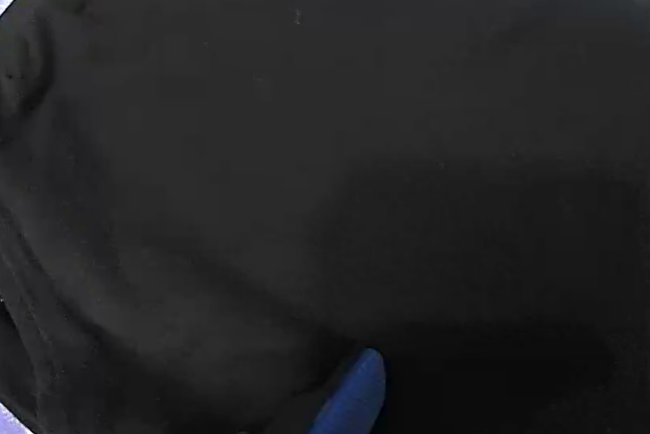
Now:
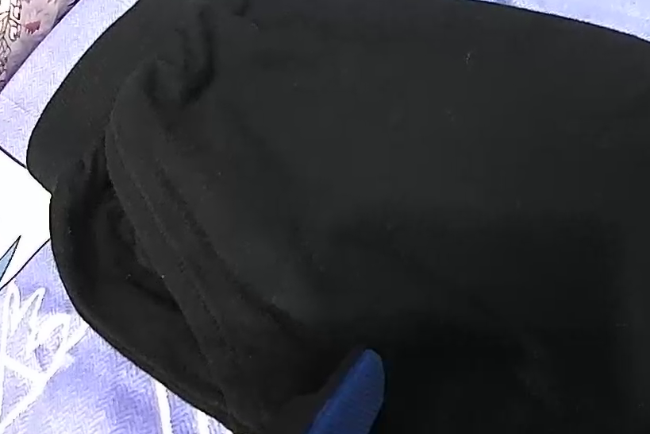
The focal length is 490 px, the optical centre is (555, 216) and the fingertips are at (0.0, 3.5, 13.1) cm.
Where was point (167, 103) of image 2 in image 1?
[7, 119]
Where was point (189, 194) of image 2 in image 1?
[18, 212]
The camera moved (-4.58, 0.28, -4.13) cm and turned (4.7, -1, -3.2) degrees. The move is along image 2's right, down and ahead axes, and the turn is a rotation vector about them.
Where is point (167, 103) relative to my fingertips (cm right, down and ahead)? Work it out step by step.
In image 1: (7, 119)
Lens distortion: too large to triangulate
Estimated depth ≈ 12.6 cm
Right of the camera ≈ -13.4 cm
Down from the camera ≈ -3.9 cm
Offset = (right, down, depth) - fingertips = (-13.4, -3.9, 12.6) - (0.0, 3.5, 13.1) = (-13.4, -7.4, -0.5) cm
Is that point where the fingertips would close? no
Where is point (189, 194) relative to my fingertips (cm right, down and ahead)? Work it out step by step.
In image 1: (18, 212)
Lens distortion: too large to triangulate
Estimated depth ≈ 12.2 cm
Right of the camera ≈ -11.5 cm
Down from the camera ≈ -0.7 cm
Offset = (right, down, depth) - fingertips = (-11.5, -0.7, 12.2) - (0.0, 3.5, 13.1) = (-11.5, -4.2, -0.9) cm
Is that point where the fingertips would close? no
